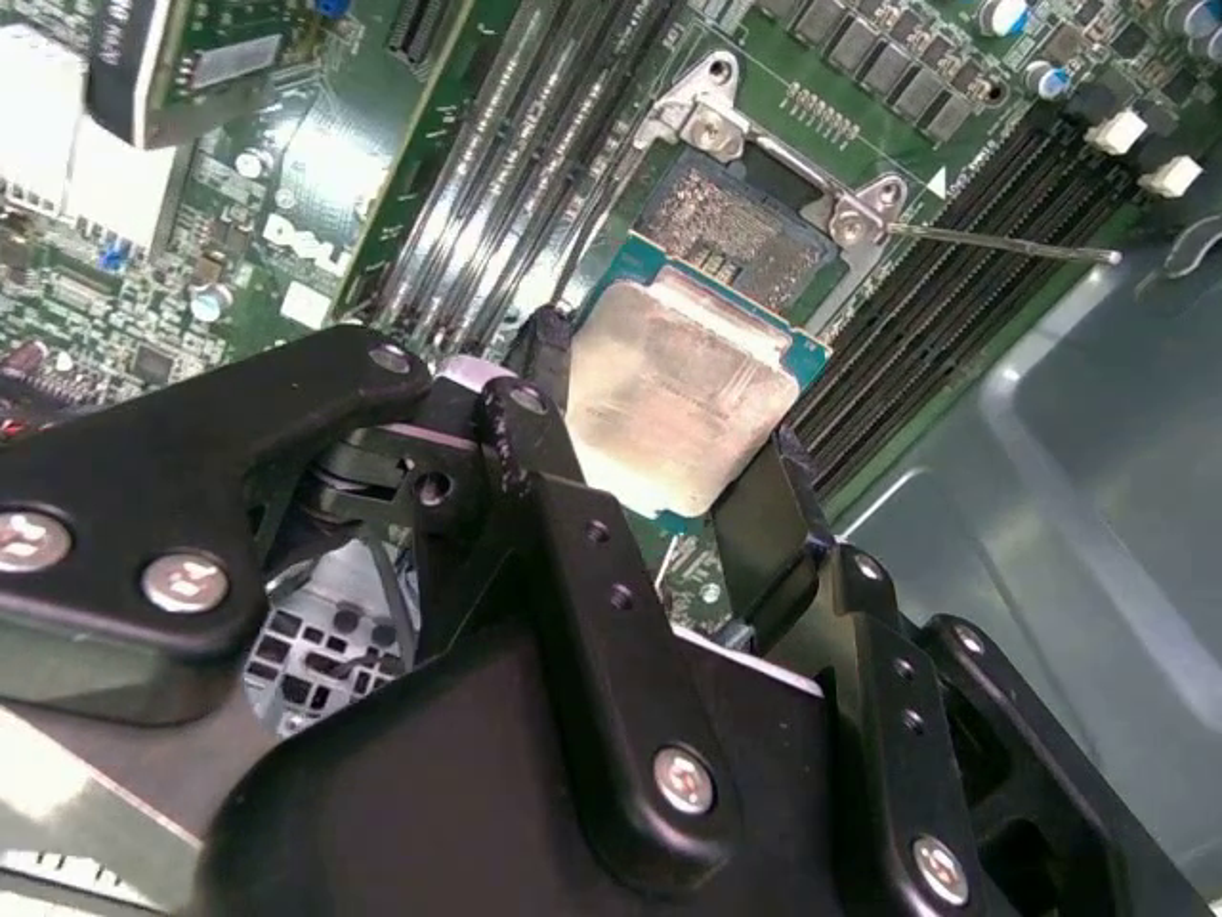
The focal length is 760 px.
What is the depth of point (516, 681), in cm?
7.1
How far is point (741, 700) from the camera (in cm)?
8.4
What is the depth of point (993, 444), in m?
0.219
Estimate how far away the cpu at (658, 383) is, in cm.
14.9
